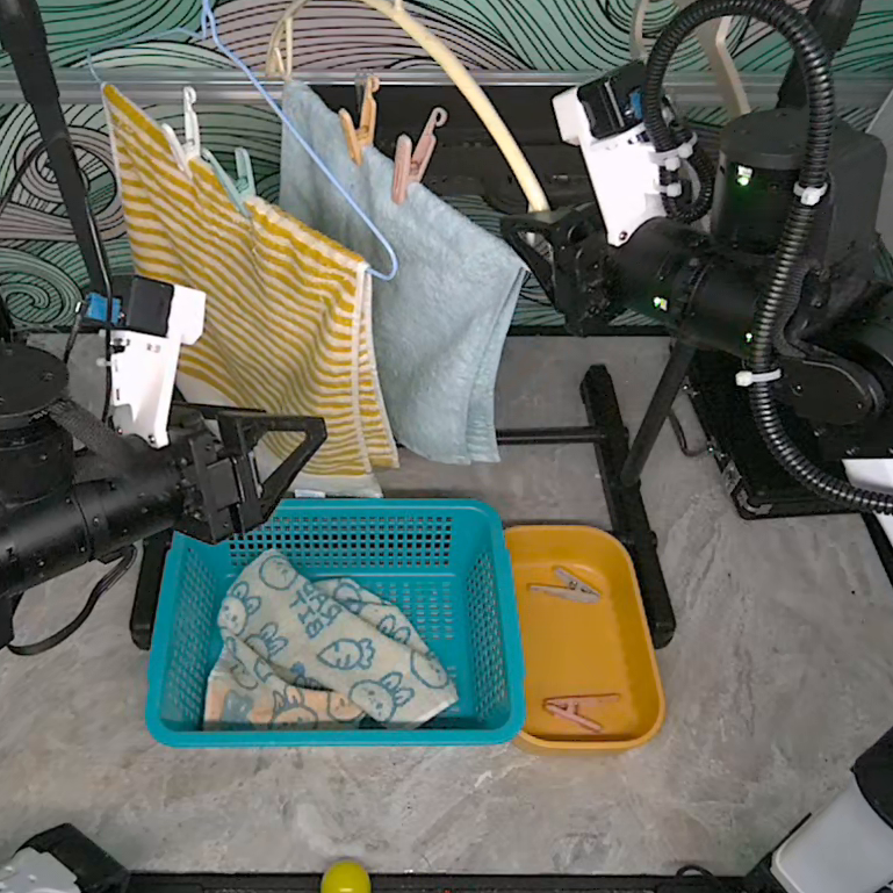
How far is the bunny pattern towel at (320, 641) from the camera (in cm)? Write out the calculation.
Opposite edges: (217, 641), (424, 641)
Physical size ≈ 22.0 cm
Apparent size = 424 − 217 = 207 px
Focal length ≈ 840 px
Depth = focal length × physical size ÷ apparent size = 840 × 22.0 ÷ 207 = 89.3 cm
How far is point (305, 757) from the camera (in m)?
0.850
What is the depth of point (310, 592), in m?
0.898
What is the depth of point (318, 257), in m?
0.629
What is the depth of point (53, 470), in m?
0.394
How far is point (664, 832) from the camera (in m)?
0.808
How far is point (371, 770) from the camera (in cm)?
84.7
